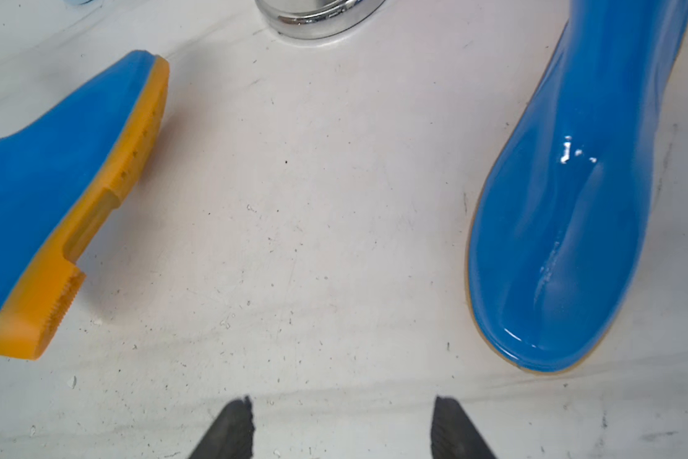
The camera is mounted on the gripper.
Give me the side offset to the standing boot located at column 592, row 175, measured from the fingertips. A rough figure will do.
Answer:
Right: 5in.
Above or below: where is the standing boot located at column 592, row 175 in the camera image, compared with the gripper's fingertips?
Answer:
Above.
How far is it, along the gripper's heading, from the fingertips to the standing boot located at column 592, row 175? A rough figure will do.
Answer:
About 5in.
